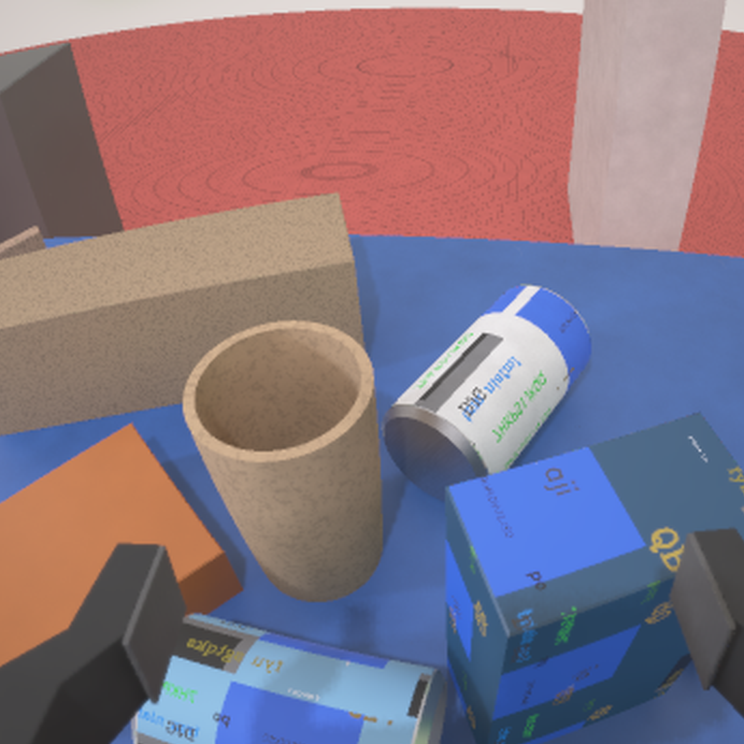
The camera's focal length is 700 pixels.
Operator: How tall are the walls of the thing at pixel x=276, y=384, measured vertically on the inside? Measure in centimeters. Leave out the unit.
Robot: 11.5
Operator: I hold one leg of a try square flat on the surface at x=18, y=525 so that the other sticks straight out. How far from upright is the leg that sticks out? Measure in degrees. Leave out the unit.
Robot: 0
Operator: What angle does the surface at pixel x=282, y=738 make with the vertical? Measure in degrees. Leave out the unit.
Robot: 71
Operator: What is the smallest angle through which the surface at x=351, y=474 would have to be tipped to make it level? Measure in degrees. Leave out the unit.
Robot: 88
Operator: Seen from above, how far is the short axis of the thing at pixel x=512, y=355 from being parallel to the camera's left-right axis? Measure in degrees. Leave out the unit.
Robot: 43
